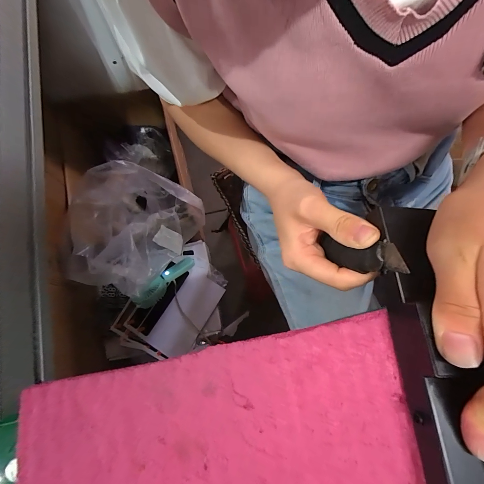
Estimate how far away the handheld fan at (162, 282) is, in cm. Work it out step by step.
Opposite edges: (137, 306), (193, 259)
Real size ~ 21.8 cm
Size in the image = sqrt((193 - 137)**2 + (306 - 259)**2) = 73 px
Focal length ~ 260 px
Depth = focal length * real size / size in the image = 260 * 21.8 / 73 = 77.6 cm
